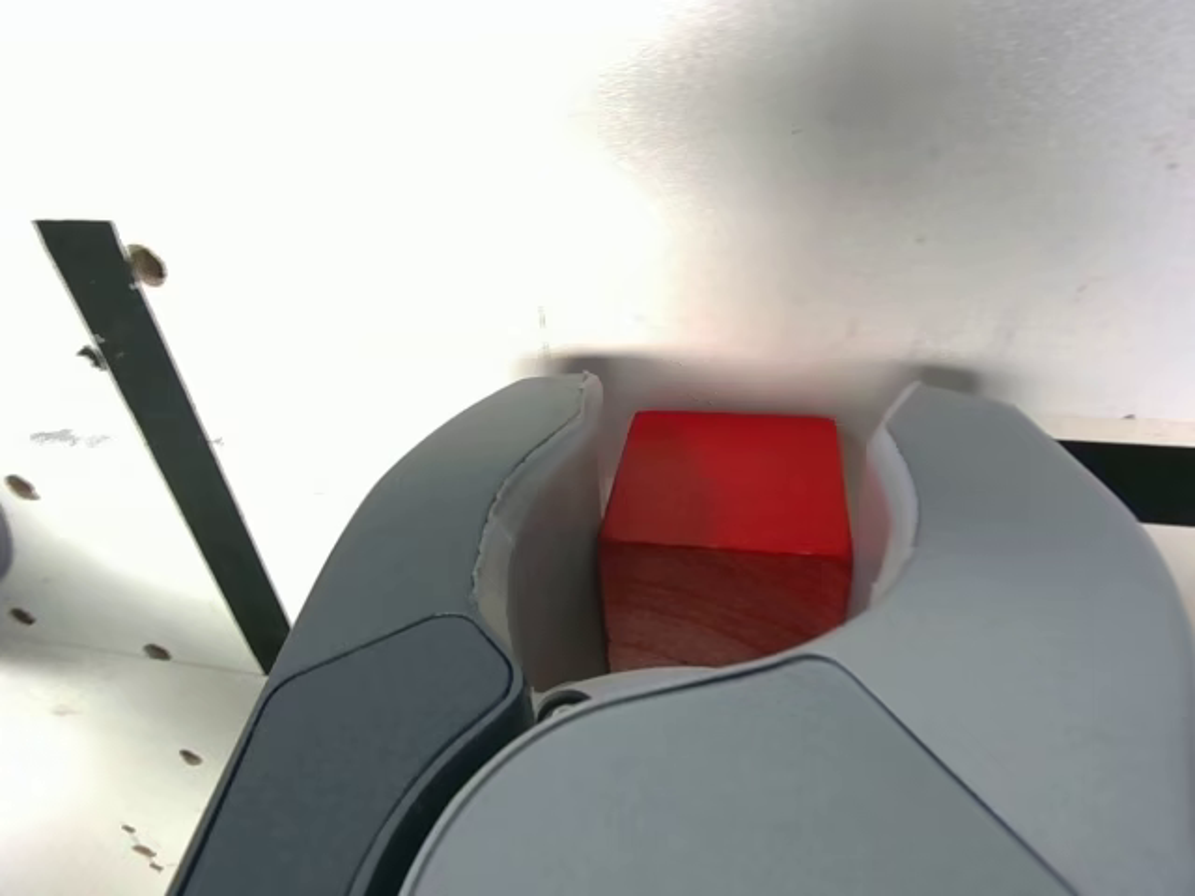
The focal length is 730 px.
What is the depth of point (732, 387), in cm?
14.3
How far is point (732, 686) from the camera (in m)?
0.062
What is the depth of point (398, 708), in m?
0.068
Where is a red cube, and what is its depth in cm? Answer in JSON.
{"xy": [729, 527], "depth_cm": 11.7}
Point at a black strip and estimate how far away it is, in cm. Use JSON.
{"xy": [84, 251], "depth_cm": 15.7}
